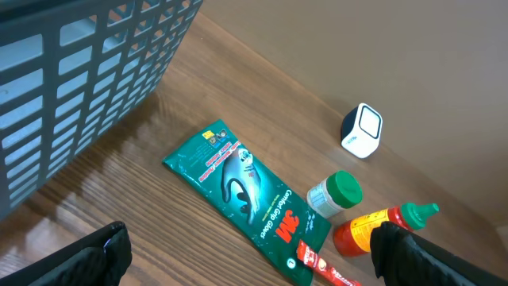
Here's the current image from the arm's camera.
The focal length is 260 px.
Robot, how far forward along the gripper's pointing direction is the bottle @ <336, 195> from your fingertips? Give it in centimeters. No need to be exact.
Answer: Roughly 29 cm
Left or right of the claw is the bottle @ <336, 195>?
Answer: Right
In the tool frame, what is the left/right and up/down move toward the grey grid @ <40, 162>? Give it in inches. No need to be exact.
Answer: Left by 8 in, then down by 2 in
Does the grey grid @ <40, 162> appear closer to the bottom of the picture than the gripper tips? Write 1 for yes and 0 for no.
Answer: 0
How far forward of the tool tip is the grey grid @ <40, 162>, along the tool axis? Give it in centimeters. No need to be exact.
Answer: Roughly 14 cm
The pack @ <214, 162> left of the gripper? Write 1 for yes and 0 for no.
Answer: 1
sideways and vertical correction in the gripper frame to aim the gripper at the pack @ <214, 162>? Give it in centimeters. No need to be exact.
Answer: Left by 7 cm, then down by 14 cm
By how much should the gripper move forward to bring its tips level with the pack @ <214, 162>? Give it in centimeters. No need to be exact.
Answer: Roughly 29 cm
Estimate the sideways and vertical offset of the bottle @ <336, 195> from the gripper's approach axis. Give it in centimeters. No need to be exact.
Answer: Right by 14 cm, then down by 20 cm
